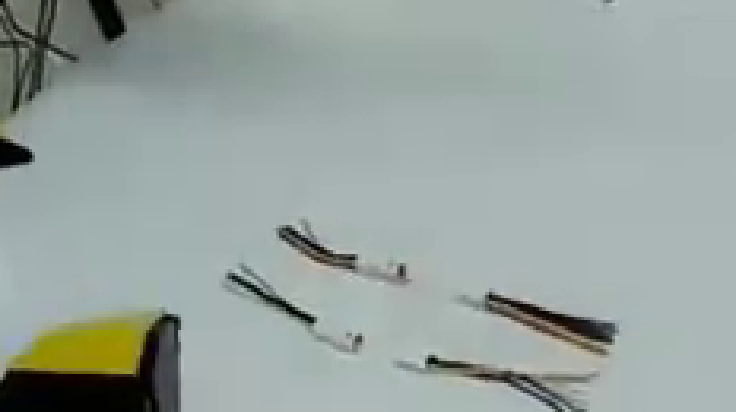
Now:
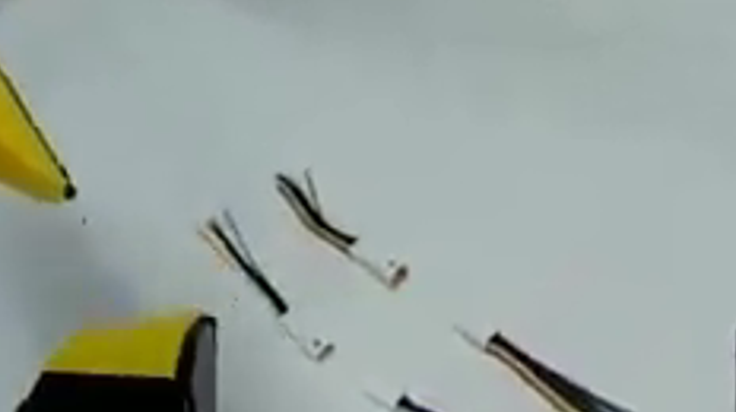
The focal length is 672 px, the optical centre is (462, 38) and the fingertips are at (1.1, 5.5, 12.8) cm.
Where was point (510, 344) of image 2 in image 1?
[503, 298]
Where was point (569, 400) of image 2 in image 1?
[564, 327]
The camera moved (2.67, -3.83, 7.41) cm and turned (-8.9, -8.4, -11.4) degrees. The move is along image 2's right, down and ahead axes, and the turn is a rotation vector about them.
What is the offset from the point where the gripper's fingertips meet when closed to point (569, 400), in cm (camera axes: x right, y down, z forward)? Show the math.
In image 1: (564, 327)
Lens distortion: too large to triangulate
Depth ≈ 22.6 cm
Right of the camera ≈ 4.0 cm
Down from the camera ≈ 13.8 cm
From the fingertips = (right, down, depth) - fingertips = (4.0, 13.8, 22.6) - (1.1, 5.5, 12.8) = (2.9, 8.3, 9.8) cm
Would closing now pinch that exact spot? no
